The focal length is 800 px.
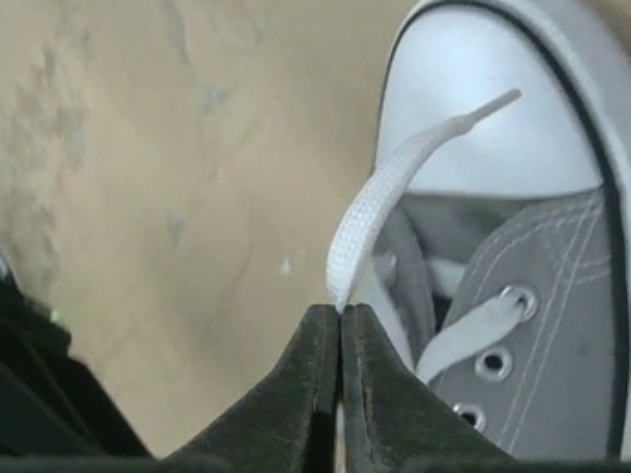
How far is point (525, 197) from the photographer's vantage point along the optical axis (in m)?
0.193

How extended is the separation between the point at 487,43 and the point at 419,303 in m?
0.069

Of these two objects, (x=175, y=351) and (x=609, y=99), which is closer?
(x=609, y=99)

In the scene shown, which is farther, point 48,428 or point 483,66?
point 483,66

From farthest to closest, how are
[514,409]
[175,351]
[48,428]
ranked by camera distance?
[175,351] → [514,409] → [48,428]

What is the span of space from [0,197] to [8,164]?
2.9cm

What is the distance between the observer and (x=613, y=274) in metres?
0.189

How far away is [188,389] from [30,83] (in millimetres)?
225

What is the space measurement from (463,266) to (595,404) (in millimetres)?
47

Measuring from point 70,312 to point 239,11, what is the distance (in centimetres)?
25.1

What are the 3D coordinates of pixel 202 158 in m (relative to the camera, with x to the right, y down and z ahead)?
(-0.051, -0.035, 0.366)

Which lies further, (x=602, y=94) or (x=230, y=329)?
(x=230, y=329)

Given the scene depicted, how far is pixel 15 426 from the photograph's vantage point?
0.575 feet

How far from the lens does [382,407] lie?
9.2 cm

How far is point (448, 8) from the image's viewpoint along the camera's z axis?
0.206 meters

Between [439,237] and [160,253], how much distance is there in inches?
8.93

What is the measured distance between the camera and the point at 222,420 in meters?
0.091

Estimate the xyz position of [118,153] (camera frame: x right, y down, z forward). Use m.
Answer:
(-0.104, -0.044, 0.426)

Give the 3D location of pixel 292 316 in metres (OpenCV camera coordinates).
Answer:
(-0.009, 0.033, 0.333)

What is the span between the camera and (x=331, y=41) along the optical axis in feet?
0.963

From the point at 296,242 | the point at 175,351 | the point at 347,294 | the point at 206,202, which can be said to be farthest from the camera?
the point at 175,351

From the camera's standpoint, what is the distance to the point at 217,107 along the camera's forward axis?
13.86 inches

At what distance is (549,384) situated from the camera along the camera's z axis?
19.5 cm
